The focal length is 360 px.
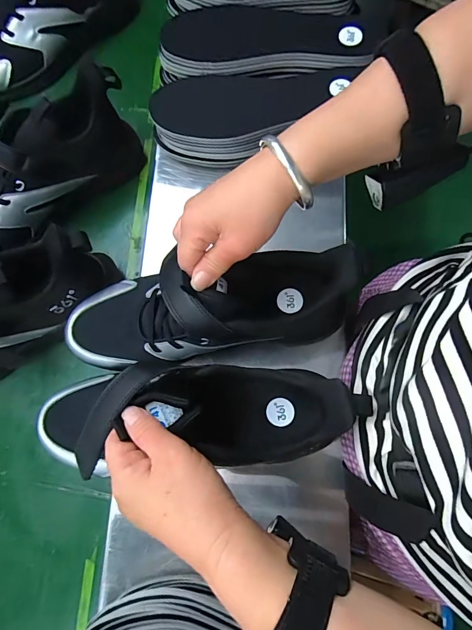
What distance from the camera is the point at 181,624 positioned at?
0.906ft

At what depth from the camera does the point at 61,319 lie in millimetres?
381

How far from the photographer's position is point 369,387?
0.296 meters

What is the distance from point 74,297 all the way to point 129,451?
0.193 meters

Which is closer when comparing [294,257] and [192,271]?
[192,271]

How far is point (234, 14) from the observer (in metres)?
0.432

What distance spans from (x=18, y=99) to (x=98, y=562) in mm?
587

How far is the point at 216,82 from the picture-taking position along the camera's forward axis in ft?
1.427

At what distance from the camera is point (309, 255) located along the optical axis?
0.331m

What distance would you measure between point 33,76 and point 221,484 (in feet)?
1.852

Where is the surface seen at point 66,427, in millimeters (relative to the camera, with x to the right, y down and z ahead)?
(-152, 101, 327)

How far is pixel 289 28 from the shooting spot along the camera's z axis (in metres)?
0.426

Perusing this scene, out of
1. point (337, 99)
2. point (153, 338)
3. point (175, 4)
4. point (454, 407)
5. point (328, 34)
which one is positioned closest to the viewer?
point (454, 407)

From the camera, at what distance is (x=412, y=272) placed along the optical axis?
0.353 meters

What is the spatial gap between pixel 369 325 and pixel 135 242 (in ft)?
0.965

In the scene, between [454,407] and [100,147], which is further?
[100,147]

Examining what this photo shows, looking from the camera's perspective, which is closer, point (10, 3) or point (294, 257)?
point (294, 257)

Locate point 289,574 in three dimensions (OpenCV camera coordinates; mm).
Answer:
(29, 139, 195)

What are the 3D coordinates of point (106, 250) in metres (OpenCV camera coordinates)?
(-0.161, -0.080, 0.454)

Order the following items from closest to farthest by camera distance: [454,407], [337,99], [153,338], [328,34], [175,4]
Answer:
[454,407]
[337,99]
[153,338]
[328,34]
[175,4]

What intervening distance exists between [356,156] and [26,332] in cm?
34.9

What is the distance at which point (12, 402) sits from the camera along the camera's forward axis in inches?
16.26

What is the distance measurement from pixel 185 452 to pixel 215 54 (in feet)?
1.413
